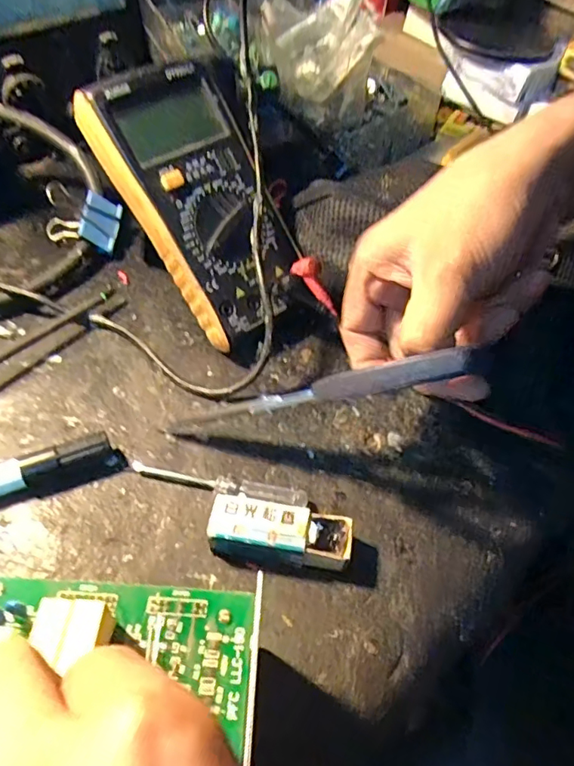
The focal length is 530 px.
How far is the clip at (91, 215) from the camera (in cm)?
39.8
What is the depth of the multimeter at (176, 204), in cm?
32.4
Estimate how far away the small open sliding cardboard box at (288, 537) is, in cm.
25.8
